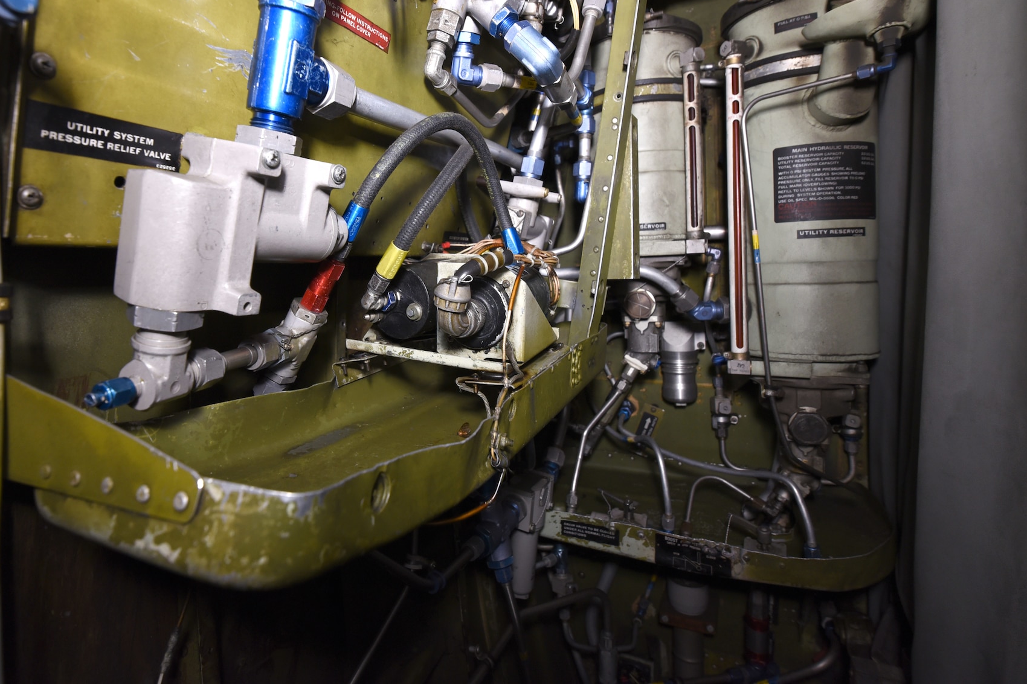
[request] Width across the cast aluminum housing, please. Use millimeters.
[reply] 140 mm
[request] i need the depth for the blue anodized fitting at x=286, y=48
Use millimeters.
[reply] 387 mm
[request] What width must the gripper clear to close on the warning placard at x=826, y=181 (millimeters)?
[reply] 113 mm
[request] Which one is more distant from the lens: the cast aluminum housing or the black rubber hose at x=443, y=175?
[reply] The black rubber hose
